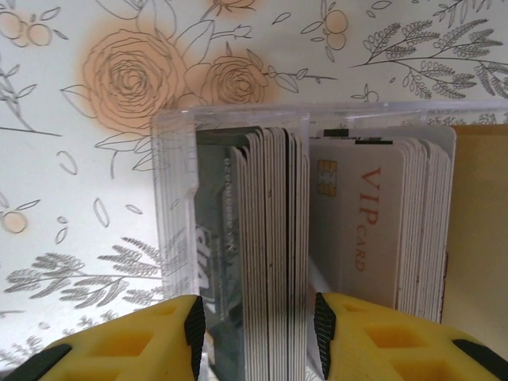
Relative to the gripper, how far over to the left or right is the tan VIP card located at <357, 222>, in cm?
right: 2.7 centimeters
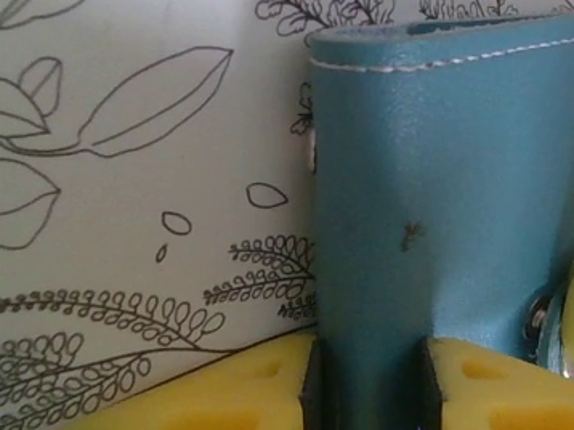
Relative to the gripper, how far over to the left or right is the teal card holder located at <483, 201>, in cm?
right: 1.6 centimeters
